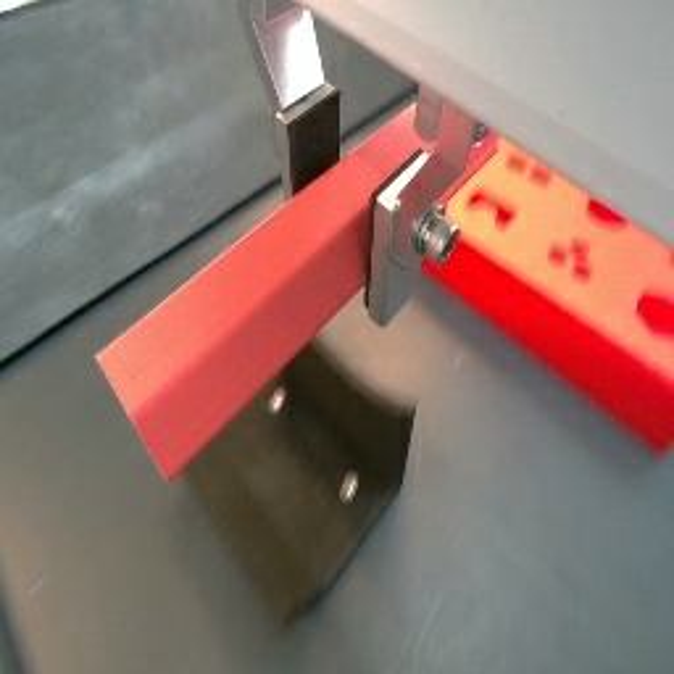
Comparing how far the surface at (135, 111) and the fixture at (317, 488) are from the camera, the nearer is the fixture at (317, 488).
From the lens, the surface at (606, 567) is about 0.26 metres away.
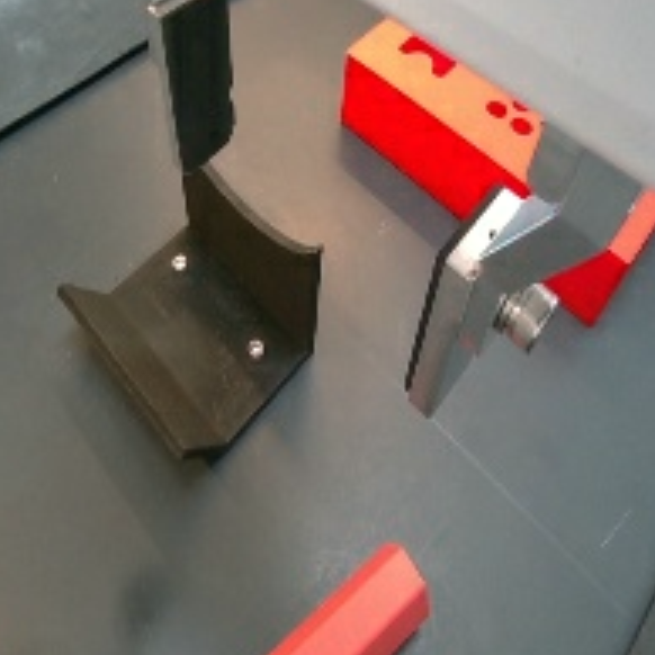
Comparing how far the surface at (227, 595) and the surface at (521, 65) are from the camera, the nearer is the surface at (521, 65).
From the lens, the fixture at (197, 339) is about 0.33 metres away.
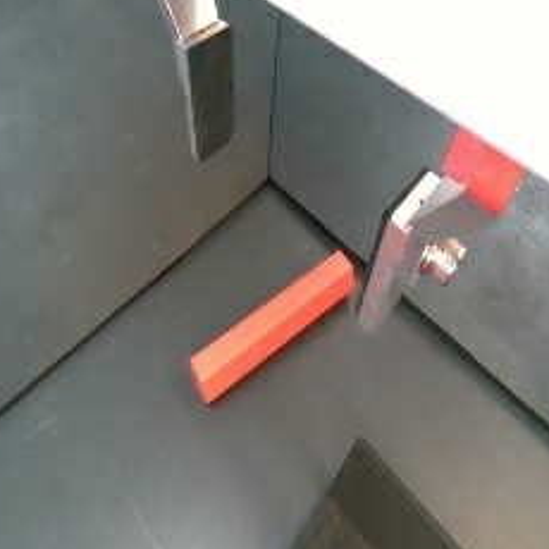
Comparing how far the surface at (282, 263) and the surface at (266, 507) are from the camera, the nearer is the surface at (266, 507).
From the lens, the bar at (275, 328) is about 0.30 metres away.
